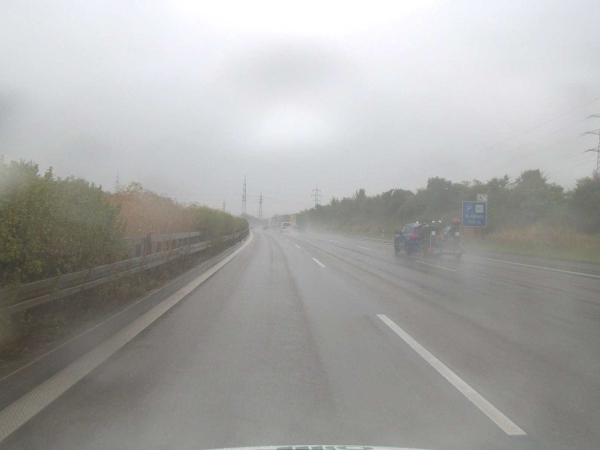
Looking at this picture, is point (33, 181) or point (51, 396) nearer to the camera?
point (51, 396)

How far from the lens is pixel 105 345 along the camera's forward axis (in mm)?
7589

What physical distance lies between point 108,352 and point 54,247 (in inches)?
59.0

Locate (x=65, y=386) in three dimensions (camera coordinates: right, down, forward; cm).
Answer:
(-223, 146, 573)

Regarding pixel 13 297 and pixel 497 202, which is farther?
pixel 497 202

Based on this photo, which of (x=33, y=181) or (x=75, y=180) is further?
(x=75, y=180)

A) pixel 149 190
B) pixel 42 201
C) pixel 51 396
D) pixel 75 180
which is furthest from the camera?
pixel 149 190

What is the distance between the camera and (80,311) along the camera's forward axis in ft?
30.2

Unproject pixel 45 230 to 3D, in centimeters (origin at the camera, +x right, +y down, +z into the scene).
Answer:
(-312, 6, 740)

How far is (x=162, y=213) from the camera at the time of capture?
672 inches

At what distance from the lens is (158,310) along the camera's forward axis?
1082 cm

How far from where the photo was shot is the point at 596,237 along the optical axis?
3429 cm

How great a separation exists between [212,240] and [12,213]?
20.0 metres

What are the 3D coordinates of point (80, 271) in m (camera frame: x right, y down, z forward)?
(-3.38, 0.68, 9.30)

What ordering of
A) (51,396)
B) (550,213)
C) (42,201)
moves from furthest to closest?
(550,213) → (42,201) → (51,396)

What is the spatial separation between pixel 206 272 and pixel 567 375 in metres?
13.9

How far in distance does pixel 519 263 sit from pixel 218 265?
33.6 meters

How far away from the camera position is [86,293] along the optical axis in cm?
916

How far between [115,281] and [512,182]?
155 ft

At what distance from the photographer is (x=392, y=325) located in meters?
9.29

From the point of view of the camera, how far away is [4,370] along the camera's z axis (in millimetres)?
5781

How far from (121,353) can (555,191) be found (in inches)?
1796

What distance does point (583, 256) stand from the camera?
93.4ft
